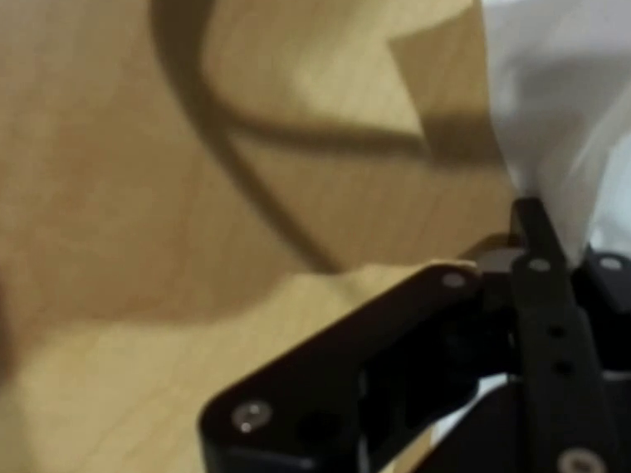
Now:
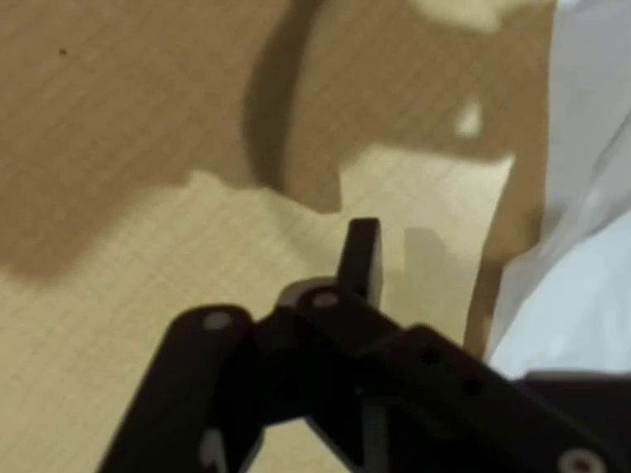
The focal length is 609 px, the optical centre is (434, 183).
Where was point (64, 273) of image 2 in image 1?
out of view
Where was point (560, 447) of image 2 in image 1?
on the gripper
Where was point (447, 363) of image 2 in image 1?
on the gripper
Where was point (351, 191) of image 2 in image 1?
hidden
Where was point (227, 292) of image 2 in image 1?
out of view
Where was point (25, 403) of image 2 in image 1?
out of view
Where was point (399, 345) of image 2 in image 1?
on the gripper
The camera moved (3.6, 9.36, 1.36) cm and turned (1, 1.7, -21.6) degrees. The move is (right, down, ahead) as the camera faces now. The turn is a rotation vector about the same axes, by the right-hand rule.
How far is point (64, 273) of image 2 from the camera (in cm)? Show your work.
In image 1: out of view, so can't triangulate
Estimated depth ≈ 18.3 cm
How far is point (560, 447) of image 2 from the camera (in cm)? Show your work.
In image 1: it moves with the camera, so can't triangulate
Estimated depth ≈ 7.2 cm
